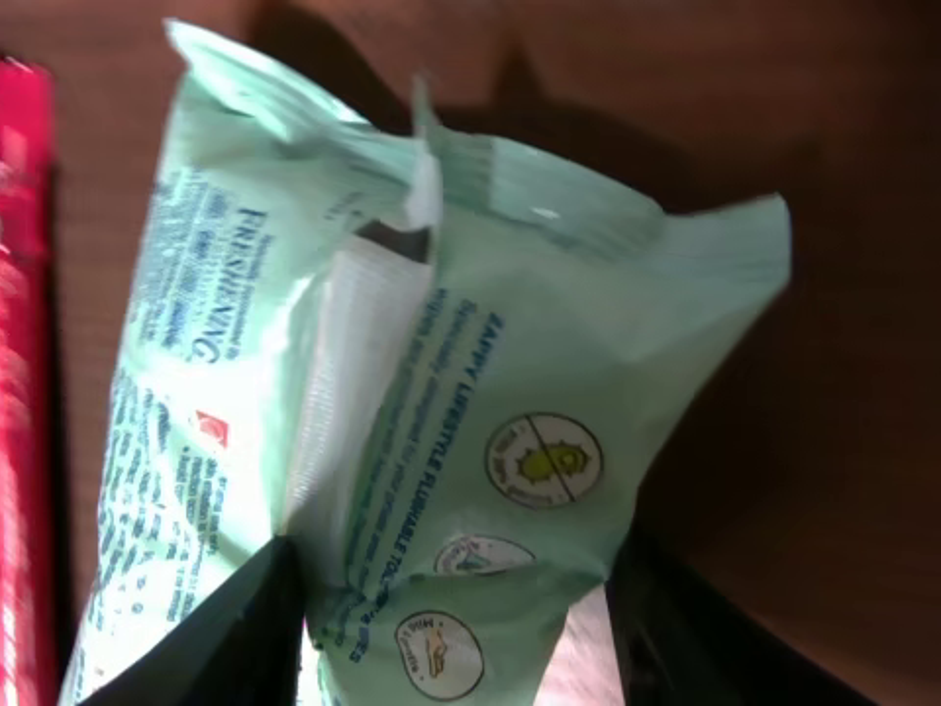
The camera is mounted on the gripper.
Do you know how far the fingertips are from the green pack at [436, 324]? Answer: About 4.2 cm.
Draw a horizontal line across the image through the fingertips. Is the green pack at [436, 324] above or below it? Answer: Above.
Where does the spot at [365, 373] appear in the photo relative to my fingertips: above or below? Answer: Above.
